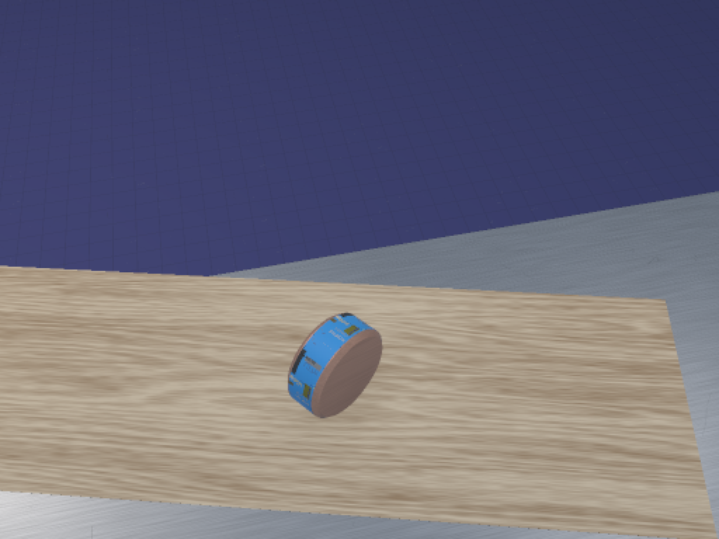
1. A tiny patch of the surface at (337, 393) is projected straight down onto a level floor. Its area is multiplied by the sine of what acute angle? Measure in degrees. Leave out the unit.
0
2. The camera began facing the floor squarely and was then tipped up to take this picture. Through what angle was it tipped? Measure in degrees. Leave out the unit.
42
